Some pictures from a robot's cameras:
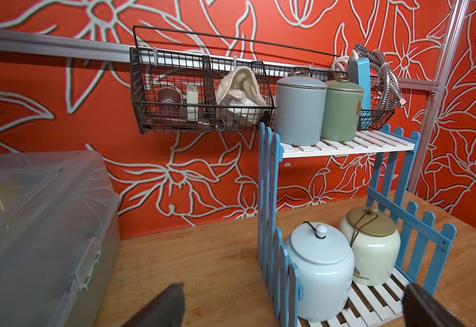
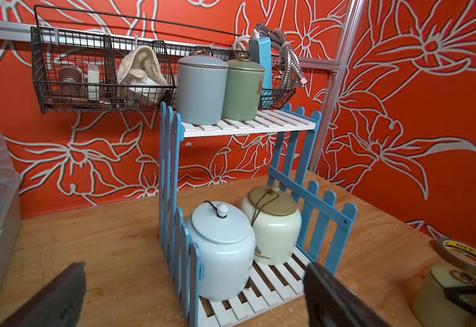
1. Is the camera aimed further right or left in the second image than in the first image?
Right.
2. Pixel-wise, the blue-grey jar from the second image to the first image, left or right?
Right.
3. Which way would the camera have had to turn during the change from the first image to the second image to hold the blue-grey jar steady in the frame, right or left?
Left.
